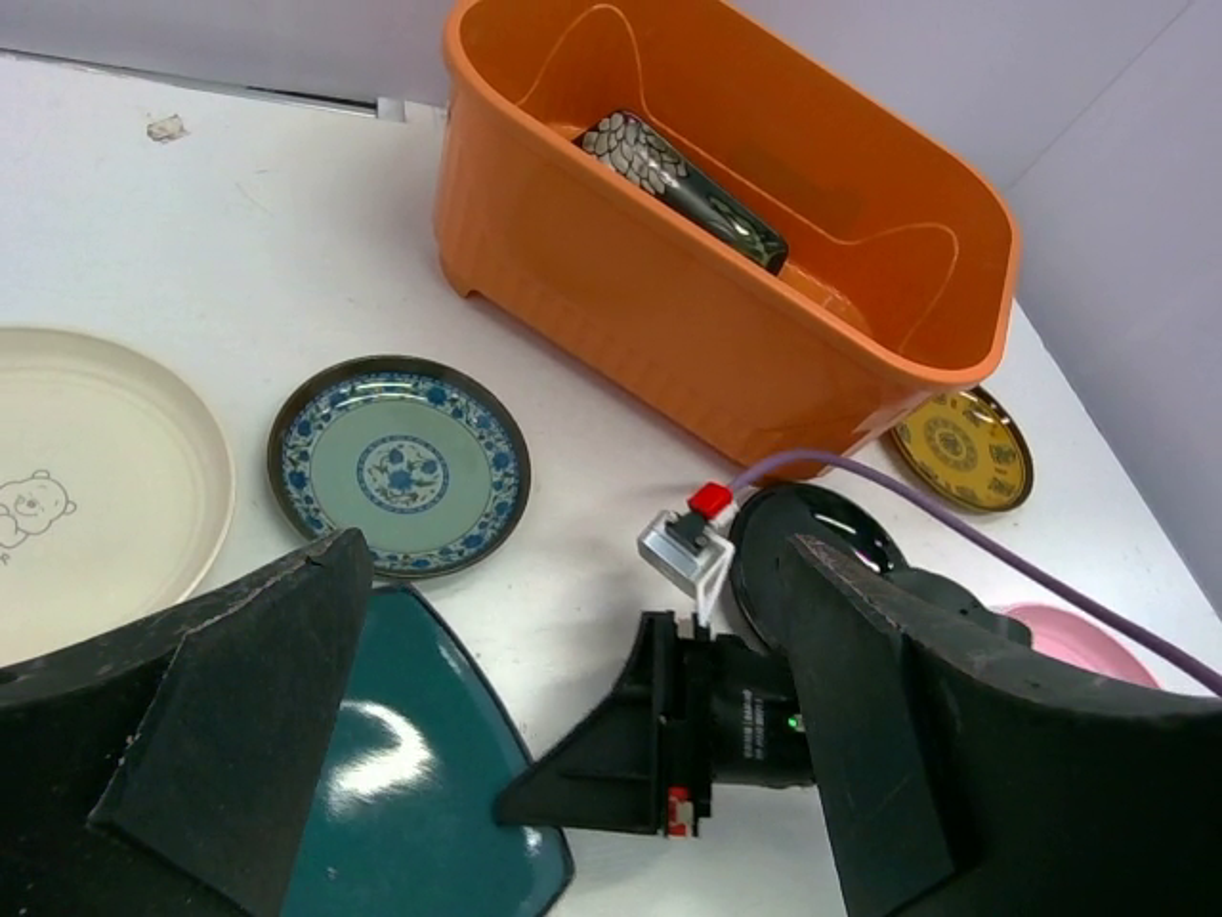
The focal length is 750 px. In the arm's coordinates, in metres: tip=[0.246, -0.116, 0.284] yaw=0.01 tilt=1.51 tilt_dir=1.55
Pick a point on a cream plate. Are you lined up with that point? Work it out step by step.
Cream plate: at (117, 463)
Spot straight below the gripper: (383, 802)
Gap right in the image ≈ -0.163 m
Gap up in the image ≈ 0.155 m
Image right, in the arm's axes = (cos(yaw), sin(yaw)) = (cos(0.01), sin(0.01)) = (1.000, 0.010)
Image up, in the arm's axes = (-sin(yaw), cos(yaw)) = (-0.010, 1.000)
Move = gap right × image right + gap up × image up = -0.163 × (1.000, 0.010) + 0.155 × (-0.010, 1.000) = (-0.165, 0.153) m
Goal = tip + move = (0.246, -0.116) + (-0.165, 0.153) = (0.081, 0.037) m
Length of the move = √((-0.165)² + 0.153²) = 0.225 m
Lined up (within 0.02 m)? 0.225 ≥ 0.02, so no
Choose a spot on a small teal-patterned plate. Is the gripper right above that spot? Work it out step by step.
Small teal-patterned plate: at (392, 447)
Spot straight below the gripper: (383, 802)
Gap right in the image ≈ -0.027 m
Gap up in the image ≈ 0.198 m
Image right, in the arm's axes = (cos(yaw), sin(yaw)) = (cos(0.01), sin(0.01)) = (1.000, 0.010)
Image up, in the arm's axes = (-sin(yaw), cos(yaw)) = (-0.010, 1.000)
Move = gap right × image right + gap up × image up = -0.027 × (1.000, 0.010) + 0.198 × (-0.010, 1.000) = (-0.029, 0.198) m
Goal = tip + move = (0.246, -0.116) + (-0.029, 0.198) = (0.217, 0.082) m
Length of the move = √((-0.029)² + 0.198²) = 0.200 m
Lined up (within 0.02 m)? 0.200 ≥ 0.02, so no
